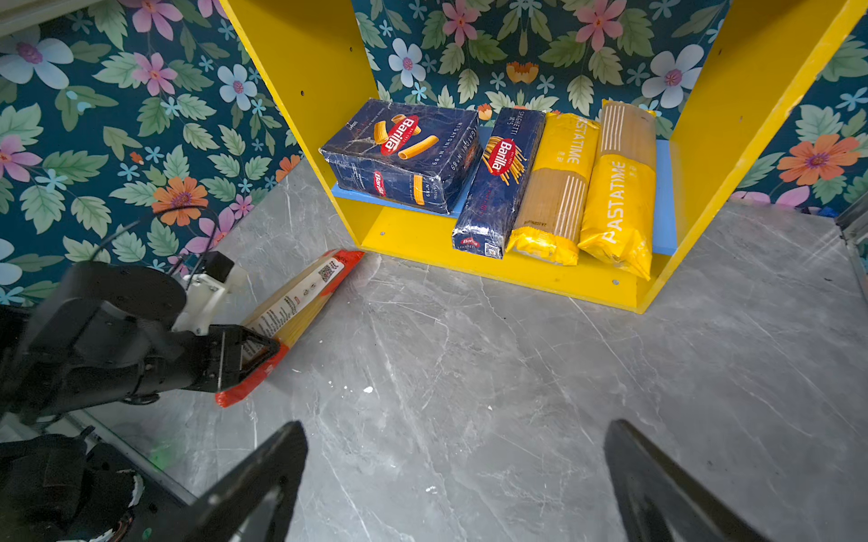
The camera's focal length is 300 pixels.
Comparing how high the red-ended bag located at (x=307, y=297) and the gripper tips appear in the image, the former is higher.
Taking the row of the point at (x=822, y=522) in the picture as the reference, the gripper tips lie above it.
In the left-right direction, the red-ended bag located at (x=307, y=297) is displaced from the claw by 22.3 cm left.
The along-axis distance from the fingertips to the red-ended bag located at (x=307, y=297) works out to 33.8 cm.
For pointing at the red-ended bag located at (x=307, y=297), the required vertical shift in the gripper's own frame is down.
